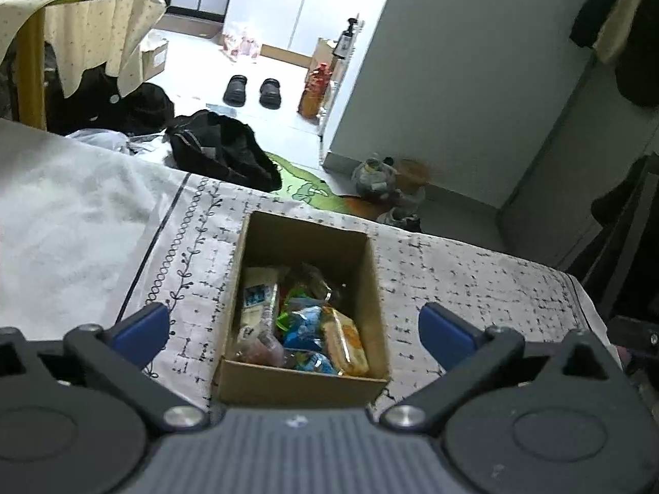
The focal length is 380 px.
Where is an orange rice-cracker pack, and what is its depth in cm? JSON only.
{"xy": [346, 342], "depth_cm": 37.4}
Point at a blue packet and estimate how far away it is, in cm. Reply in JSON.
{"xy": [305, 322], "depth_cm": 37.9}
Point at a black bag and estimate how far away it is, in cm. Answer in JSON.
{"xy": [223, 151], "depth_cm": 118.8}
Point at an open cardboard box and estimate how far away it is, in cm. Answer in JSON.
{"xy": [300, 380], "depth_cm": 31.1}
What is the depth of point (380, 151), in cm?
157.6
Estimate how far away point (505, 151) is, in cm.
150.2
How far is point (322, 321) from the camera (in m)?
0.404
